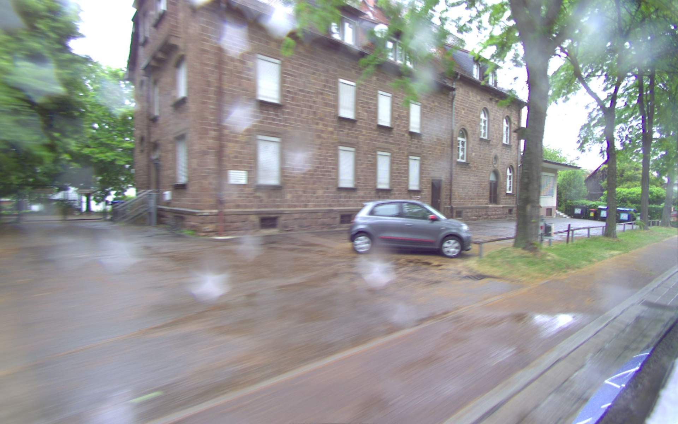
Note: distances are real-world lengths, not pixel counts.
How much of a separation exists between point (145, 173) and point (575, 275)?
19508 mm

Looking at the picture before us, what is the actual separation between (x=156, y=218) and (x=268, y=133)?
281 inches

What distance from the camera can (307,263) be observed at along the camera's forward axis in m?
8.21

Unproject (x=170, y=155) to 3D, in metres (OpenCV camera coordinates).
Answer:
(-7.14, -2.21, 15.29)

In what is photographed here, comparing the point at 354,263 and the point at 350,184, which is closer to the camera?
the point at 354,263

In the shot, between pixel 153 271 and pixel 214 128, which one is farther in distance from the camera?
pixel 214 128

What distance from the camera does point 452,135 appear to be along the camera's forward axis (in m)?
23.0

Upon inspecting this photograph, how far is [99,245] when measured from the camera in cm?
1014

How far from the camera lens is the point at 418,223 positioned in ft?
32.1

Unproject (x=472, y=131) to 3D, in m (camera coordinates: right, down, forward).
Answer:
(9.79, -5.22, 24.89)

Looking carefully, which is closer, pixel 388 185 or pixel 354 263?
pixel 354 263

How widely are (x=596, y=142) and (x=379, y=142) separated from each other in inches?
663

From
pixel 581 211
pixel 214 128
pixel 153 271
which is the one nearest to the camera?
pixel 153 271

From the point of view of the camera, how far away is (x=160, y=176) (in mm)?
16741

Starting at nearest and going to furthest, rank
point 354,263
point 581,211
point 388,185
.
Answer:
point 354,263 → point 388,185 → point 581,211

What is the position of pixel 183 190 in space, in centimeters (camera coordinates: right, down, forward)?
(-606, -68, 1408)

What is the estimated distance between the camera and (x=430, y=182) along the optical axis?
21587 millimetres

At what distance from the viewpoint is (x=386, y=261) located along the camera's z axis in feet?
29.4

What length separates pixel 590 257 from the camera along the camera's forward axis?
9.61 m

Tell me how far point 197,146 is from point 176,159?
117 inches

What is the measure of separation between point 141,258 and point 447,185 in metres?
19.1

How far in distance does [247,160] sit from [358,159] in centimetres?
610

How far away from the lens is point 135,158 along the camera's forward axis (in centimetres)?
2104
